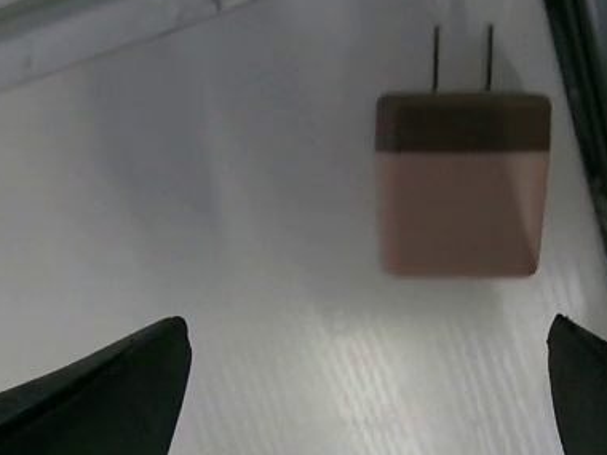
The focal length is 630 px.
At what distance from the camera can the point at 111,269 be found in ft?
0.62

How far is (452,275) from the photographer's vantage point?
151mm

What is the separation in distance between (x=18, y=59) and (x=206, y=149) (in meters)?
0.06

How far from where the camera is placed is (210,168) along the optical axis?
18.0 cm

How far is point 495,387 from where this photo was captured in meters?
0.18

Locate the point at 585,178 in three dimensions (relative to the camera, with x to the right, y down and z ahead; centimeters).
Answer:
(7.8, -1.4, 16.6)

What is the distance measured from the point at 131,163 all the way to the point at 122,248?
0.03m

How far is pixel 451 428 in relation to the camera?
0.19m

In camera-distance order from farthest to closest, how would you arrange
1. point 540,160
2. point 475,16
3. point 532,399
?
point 532,399, point 475,16, point 540,160

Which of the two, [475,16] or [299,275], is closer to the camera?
[475,16]

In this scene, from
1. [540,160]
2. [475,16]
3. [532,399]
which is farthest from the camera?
[532,399]

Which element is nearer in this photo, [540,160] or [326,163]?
[540,160]

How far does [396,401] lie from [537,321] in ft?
0.16

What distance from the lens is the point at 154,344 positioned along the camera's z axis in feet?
0.43

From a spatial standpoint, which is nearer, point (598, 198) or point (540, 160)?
point (540, 160)

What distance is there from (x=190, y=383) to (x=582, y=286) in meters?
0.12

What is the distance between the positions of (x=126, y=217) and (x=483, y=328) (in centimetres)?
10.7

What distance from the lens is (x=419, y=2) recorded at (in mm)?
162

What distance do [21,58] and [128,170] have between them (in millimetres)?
41

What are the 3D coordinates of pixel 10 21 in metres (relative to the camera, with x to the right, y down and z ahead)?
(-0.079, -0.056, 0.185)

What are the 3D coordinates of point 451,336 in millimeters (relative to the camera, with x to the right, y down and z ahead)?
(44, 32, 180)

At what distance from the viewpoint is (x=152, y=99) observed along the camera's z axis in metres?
0.18

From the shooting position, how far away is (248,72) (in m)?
0.17
